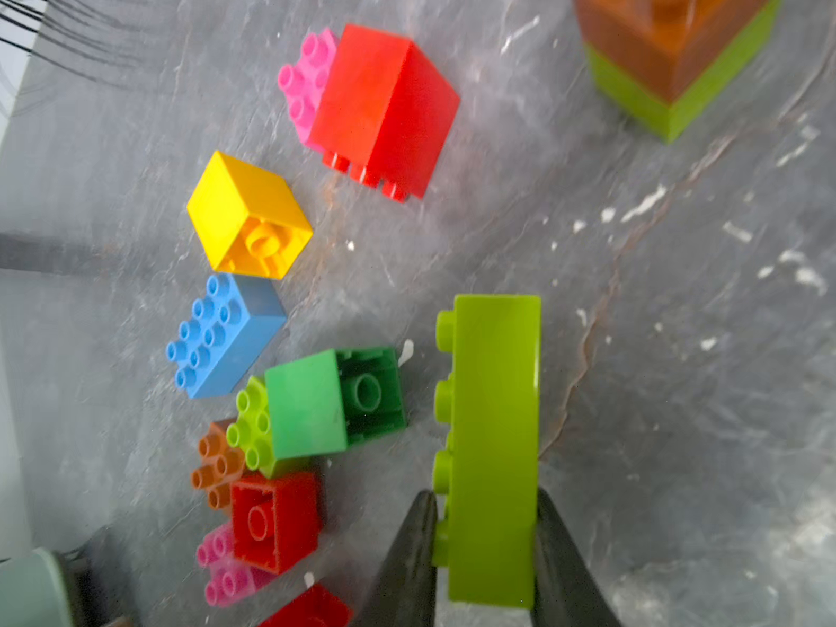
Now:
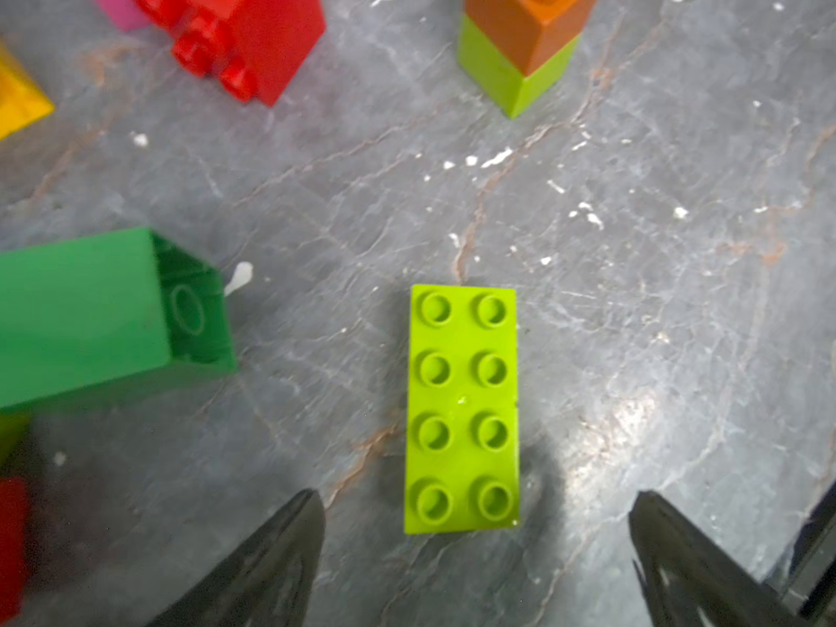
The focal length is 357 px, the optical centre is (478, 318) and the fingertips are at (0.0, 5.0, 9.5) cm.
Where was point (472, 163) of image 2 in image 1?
[608, 218]
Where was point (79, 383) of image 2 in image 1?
[307, 454]
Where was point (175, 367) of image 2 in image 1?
[351, 448]
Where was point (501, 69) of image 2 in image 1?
[642, 97]
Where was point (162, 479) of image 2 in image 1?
[372, 492]
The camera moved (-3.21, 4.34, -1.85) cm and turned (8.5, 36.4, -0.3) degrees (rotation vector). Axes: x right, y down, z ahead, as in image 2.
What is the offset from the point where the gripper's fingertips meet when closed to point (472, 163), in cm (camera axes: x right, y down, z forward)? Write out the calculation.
Match in image 1: (608, 218)
Lens distortion: small
With the camera's turn undone = (608, 218) rotated by (-8.5, -36.4, 0.3) degrees = (373, 276)
Parallax in y = 276 − 163 = 113 px
Pixels from centre = 276 − 318 = -42 px
Depth = (focal length × move down − pixels from centre × move ahead) ÷ parallax = (357 × 4.34 − (-42) × (-1.85)) ÷ 113 = (1549.38 − 77.7) ÷ 113 = 1471.68 ÷ 113 = 13.0 cm
Right of the camera ≈ -0.2 cm
Down from the camera ≈ -5.3 cm
Offset = (right, down, depth) − fingertips = (-0.2, -5.3, 13.0) − (0.0, 5.0, 9.5) = (-0.2, -10.3, 3.5) cm
Is that point where the fingertips would close? no
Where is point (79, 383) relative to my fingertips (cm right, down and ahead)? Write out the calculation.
Match in image 1: (307, 454)
Lens distortion: small
With the camera's turn undone = (307, 454) rotated by (-8.5, -36.4, 0.3) degrees = (-271, 699)
Parallax in x = -271 − 79 = -350 px
Pixels from centre = -271 − 478 = -749 px
Depth = (focal length × move right − pixels from centre × move ahead) ÷ parallax = (357 × (-3.21) − (-749) × (-1.85)) ÷ (-350) = (-1145.97 − 1385.65) ÷ (-350) = -2531.62 ÷ (-350) = 7.2 cm
Right of the camera = (x − centre x) × depth ÷ focal length = (79 − 478) × 7.2 ÷ 357 = -8.0 cm
Down from the camera = (y − centre y) × depth ÷ focal length = (383 − 318) × 7.2 ÷ 357 = 1.3 cm
Offset = (right, down, depth) − fingertips = (-8.0, 1.3, 7.2) − (0.0, 5.0, 9.5) = (-8.0, -3.7, -2.3) cm
Is that point where the fingertips would close? no
